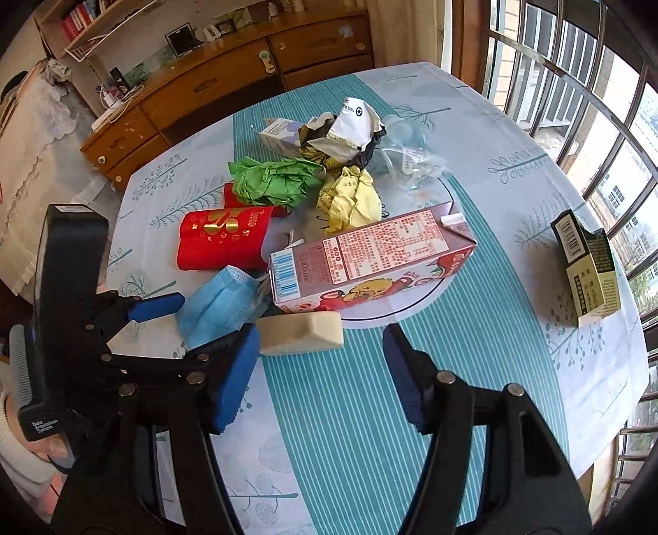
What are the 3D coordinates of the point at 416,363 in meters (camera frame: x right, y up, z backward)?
(0.036, -0.039, -0.086)

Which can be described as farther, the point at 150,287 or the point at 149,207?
the point at 149,207

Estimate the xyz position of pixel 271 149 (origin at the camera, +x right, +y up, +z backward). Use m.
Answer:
(-0.062, 0.136, -0.286)

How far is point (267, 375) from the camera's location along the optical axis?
185 mm

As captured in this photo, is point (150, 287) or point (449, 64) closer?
point (150, 287)

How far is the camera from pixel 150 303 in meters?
0.184

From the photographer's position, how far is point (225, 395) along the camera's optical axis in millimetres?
73

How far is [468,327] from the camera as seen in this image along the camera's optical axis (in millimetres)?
169

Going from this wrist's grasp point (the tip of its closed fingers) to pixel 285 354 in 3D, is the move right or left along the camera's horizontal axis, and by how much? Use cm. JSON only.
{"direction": "left", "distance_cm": 2.9}

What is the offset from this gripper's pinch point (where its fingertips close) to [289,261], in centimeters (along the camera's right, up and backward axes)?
(-2.2, 3.6, -3.5)

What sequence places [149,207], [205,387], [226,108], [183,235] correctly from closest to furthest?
[205,387]
[183,235]
[149,207]
[226,108]

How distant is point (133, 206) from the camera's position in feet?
1.097

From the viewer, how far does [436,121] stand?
27.2 centimetres

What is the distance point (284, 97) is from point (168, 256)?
315mm

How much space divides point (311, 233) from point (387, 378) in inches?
5.60

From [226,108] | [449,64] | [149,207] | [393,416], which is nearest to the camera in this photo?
[393,416]

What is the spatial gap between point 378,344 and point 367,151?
0.164m

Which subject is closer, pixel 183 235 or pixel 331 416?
pixel 331 416

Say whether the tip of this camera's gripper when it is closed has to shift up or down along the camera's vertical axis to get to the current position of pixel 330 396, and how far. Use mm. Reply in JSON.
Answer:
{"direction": "down", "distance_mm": 65}

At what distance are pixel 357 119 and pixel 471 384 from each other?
8.92 inches

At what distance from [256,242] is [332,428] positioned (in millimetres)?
156

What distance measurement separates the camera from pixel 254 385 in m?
0.183

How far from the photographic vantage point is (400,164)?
214 millimetres

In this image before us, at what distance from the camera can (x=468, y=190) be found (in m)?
0.220

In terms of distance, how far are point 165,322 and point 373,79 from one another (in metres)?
0.466

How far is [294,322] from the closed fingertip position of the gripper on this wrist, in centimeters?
3.3

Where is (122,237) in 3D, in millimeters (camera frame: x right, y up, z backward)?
(-314, 36, -307)
